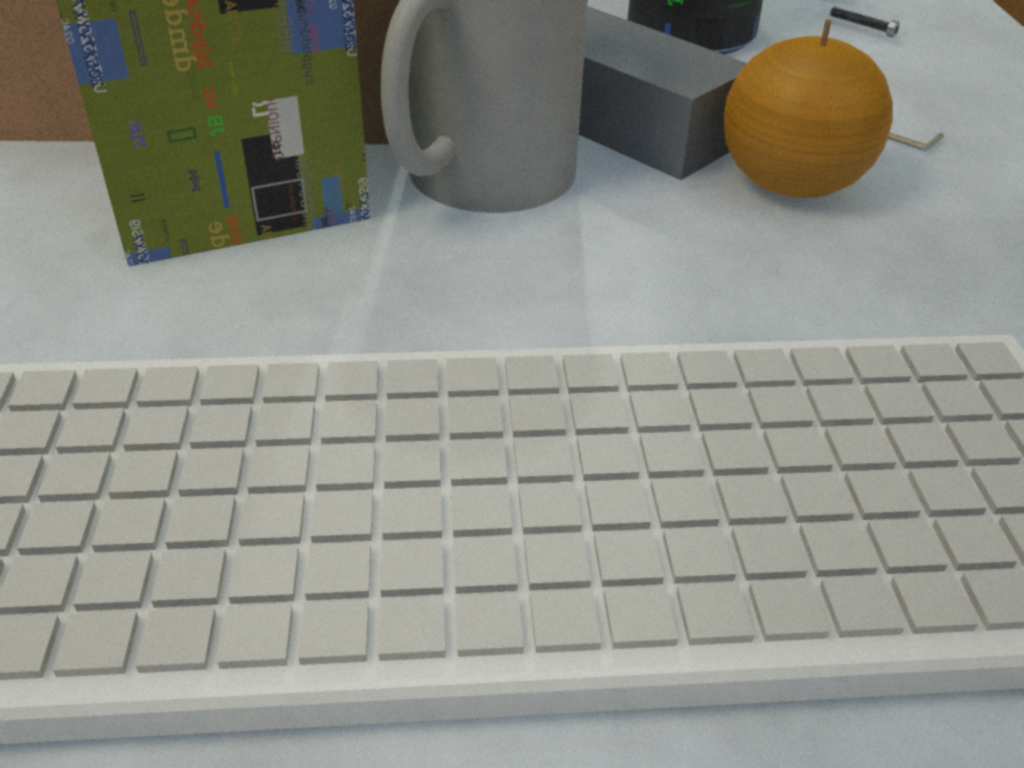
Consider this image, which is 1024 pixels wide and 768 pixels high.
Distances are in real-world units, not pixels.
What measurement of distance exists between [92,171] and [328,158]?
125 mm

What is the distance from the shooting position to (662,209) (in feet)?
1.427

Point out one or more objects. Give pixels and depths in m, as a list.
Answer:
- block (654, 95): 0.442 m

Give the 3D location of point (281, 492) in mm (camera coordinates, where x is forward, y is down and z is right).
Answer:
(286, 31, -65)

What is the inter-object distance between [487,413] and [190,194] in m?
0.159

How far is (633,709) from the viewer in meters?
0.250

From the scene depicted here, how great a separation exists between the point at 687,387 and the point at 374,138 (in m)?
0.223

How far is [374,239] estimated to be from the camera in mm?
412

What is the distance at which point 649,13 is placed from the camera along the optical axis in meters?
0.552

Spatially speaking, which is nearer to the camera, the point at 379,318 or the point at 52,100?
the point at 379,318

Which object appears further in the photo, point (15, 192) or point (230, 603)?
point (15, 192)

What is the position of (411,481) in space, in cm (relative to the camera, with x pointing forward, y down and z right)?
(28.7, 2.8, -2.8)

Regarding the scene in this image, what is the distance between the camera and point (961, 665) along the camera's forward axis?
0.250 m

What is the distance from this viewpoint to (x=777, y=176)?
16.52 inches

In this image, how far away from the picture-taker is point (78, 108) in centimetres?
45.9

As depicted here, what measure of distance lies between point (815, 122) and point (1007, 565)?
0.200 metres

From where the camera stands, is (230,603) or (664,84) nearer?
(230,603)

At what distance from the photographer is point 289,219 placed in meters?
0.408
